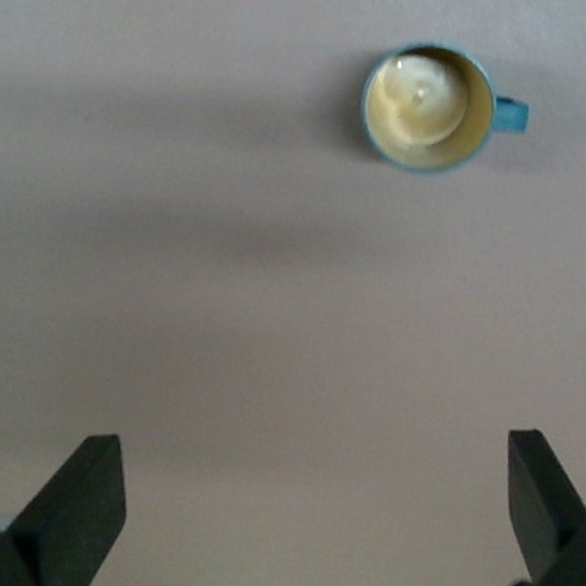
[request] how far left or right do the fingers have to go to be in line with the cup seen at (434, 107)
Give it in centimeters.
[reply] It comes to 6.9 cm right.
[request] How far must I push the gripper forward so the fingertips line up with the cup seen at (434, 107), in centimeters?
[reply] Looks like 34.5 cm.
